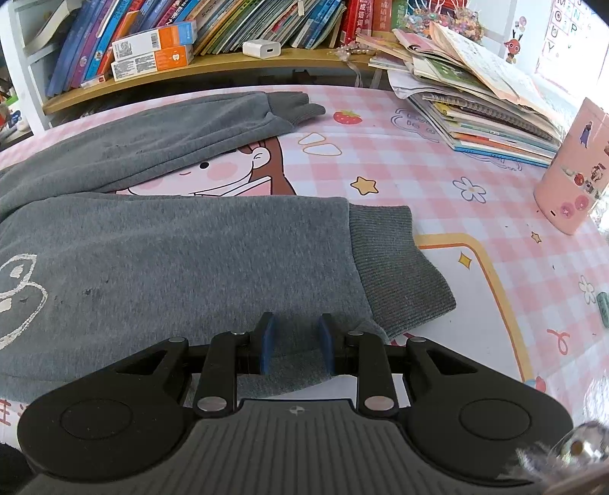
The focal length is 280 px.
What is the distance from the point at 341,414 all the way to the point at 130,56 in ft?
1.74

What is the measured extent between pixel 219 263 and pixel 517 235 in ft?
0.91

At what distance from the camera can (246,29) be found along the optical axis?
36.7 centimetres

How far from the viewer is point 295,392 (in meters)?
0.13

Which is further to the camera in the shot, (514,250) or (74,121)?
(74,121)

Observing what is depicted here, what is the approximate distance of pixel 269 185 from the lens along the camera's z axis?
244 millimetres

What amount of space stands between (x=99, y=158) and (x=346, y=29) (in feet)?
1.47

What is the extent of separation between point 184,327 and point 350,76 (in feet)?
1.77

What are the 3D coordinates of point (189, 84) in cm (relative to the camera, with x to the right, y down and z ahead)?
(-20.1, -32.3, 44.1)

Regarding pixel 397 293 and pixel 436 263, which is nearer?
pixel 397 293

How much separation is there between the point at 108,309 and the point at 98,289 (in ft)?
0.06

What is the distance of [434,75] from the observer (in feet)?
0.86

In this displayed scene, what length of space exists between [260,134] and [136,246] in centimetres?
17.9

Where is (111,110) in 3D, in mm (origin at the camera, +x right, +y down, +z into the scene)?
(-305, -240, 354)

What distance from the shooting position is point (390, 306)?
15.2cm

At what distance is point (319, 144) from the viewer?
0.28 meters

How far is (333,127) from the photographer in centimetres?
31.0

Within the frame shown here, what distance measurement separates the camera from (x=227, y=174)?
0.25 meters

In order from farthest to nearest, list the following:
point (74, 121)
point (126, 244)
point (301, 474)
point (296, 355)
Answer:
point (74, 121), point (126, 244), point (296, 355), point (301, 474)

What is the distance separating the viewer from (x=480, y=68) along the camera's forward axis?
0.26 meters

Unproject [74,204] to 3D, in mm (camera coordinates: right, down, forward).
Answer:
(-210, -49, 206)

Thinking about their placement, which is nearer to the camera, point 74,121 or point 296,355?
point 296,355

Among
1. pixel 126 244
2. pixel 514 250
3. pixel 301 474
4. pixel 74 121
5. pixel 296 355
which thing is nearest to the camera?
pixel 301 474
